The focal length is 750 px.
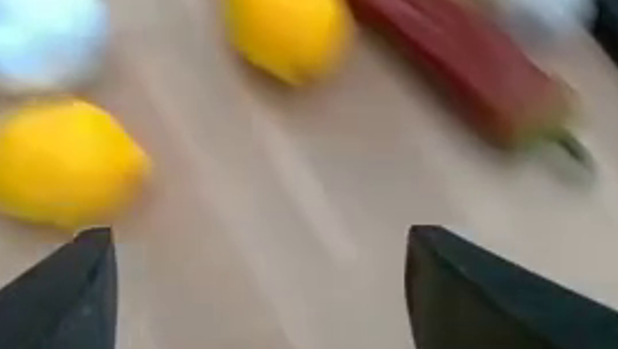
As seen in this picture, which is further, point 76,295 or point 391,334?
point 391,334

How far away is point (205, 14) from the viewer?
351mm

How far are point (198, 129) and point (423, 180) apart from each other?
10.1cm

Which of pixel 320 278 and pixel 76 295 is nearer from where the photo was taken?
pixel 76 295

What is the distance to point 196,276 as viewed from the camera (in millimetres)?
315

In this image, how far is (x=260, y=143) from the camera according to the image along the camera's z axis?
1.099ft

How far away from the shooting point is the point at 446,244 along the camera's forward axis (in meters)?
0.10

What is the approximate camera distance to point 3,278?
0.30 meters

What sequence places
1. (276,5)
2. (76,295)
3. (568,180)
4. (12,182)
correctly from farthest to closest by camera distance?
(568,180)
(276,5)
(12,182)
(76,295)

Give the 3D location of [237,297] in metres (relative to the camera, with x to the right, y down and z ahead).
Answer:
(-0.031, 0.051, 0.315)

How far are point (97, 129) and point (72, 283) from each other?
21.5 centimetres

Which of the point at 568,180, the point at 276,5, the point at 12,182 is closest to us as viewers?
the point at 12,182

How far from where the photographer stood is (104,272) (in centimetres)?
9.0

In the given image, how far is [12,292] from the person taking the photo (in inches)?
3.13

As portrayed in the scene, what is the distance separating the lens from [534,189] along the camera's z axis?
13.52 inches

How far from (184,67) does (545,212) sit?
17.0cm

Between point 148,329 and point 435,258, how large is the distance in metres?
0.23

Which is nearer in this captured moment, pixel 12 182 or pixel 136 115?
pixel 12 182

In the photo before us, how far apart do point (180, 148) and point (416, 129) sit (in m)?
0.11

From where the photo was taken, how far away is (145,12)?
0.35m

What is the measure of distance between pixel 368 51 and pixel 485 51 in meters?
0.05

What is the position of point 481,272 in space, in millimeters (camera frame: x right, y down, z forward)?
(20, 11, 93)

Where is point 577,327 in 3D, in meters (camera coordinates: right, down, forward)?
(0.026, 0.015, 0.079)
